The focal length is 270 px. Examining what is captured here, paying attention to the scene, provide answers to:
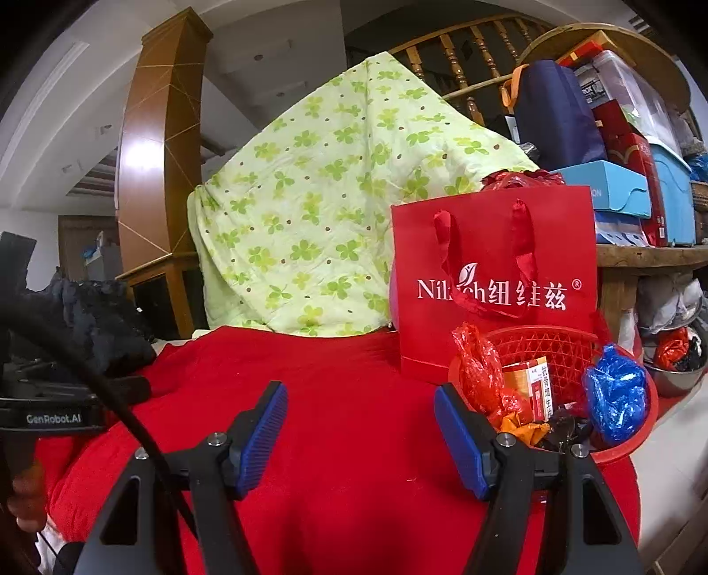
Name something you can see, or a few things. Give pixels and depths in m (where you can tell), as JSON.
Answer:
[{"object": "red gift bag", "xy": [496, 283], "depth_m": 0.363}, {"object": "crumpled red wrapper", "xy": [480, 374], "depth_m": 0.248}, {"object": "red basket", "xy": [629, 447]}, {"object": "green floral quilt", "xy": [328, 212], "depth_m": 1.104}, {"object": "small orange box", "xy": [533, 389], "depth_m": 0.255}, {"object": "blue plastic wad", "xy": [617, 394]}]

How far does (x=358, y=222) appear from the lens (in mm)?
1096

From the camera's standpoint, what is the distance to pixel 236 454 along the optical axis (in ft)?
0.23

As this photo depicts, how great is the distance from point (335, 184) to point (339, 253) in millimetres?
307

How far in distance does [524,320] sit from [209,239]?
120.2 centimetres

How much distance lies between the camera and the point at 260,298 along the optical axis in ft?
3.35

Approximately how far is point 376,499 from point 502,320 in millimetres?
298

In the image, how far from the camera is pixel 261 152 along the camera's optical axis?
3.557 feet

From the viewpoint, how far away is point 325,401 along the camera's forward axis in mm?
492

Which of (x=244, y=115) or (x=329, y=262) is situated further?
(x=244, y=115)

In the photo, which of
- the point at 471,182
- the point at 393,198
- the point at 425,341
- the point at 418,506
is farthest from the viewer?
the point at 393,198

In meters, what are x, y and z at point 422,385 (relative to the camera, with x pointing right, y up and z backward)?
(0.119, -0.137, -0.487)

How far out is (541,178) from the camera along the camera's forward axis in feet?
1.33

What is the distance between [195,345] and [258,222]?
619 millimetres

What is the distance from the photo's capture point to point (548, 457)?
6.5cm

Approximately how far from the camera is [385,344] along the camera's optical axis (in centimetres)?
74.5

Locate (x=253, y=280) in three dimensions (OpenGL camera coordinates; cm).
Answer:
(-43.3, 12.8, -105.9)

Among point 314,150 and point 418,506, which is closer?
point 418,506
